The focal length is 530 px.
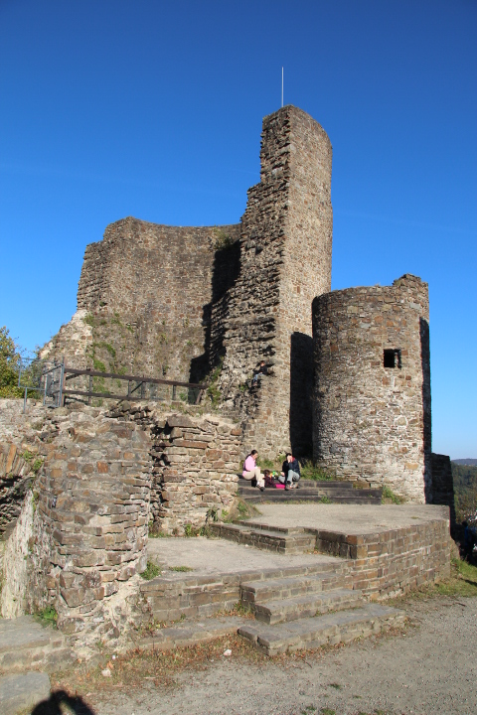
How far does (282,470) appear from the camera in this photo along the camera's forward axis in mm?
14688

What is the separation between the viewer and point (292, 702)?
4.56 meters

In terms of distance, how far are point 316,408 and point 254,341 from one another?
115 inches

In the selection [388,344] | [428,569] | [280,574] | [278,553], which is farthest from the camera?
[388,344]

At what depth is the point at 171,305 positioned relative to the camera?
22062 mm

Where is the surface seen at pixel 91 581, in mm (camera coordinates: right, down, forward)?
(-1398, 2138, 5102)

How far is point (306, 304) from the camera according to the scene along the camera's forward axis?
17.9 metres

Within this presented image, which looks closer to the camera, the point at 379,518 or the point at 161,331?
the point at 379,518

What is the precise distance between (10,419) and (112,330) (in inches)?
434

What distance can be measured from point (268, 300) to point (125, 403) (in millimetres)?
7504

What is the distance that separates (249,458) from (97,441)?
26.4 ft

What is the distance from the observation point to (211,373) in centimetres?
1839

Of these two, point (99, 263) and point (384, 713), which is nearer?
point (384, 713)

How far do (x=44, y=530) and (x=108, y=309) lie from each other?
1549cm

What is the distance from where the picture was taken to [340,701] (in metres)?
4.65

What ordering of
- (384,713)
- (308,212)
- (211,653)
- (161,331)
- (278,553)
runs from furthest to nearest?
(161,331) > (308,212) > (278,553) > (211,653) > (384,713)

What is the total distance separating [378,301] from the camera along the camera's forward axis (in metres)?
15.7

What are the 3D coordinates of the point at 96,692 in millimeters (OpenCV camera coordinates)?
(-1198, 2837, 4523)

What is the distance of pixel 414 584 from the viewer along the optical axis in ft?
31.0

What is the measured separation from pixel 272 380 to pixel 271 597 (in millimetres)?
10036

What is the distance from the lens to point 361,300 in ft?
51.9

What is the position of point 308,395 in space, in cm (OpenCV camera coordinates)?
(231, 126, 1764)

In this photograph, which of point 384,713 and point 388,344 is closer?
point 384,713
